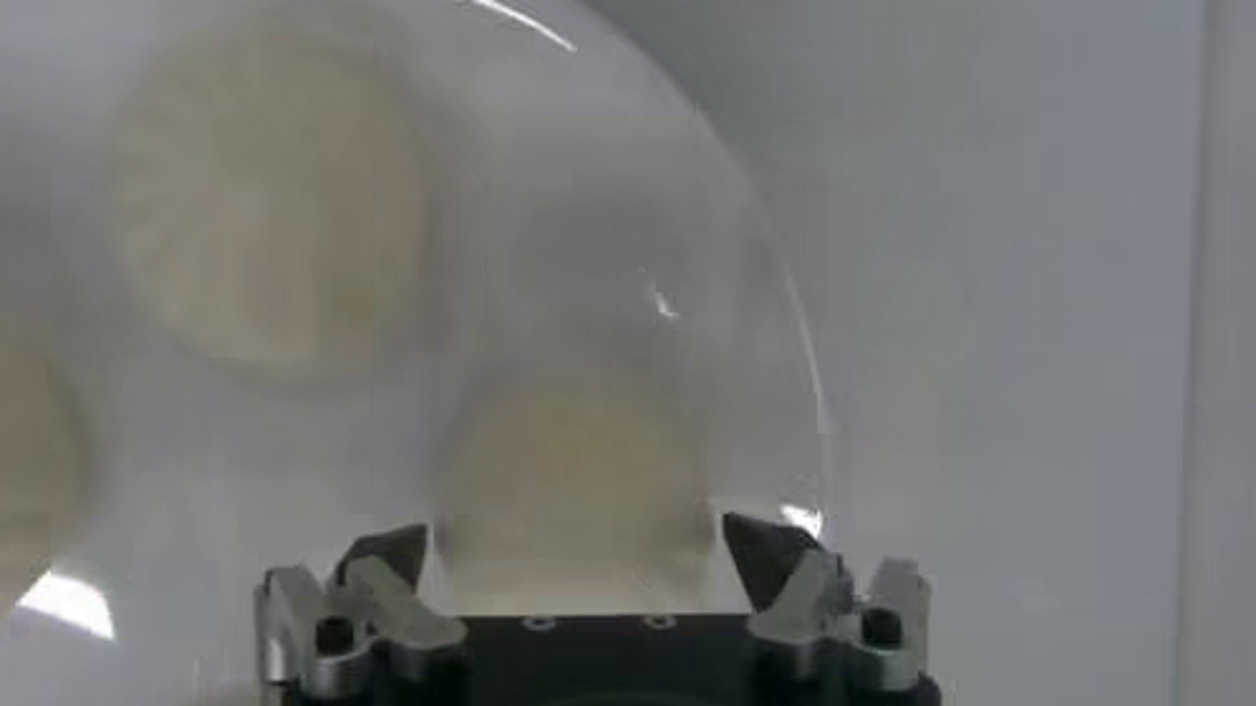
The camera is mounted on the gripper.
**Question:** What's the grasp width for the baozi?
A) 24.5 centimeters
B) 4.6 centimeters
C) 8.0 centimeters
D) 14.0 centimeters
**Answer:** C)

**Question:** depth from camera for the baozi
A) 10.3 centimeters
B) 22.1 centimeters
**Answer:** B)

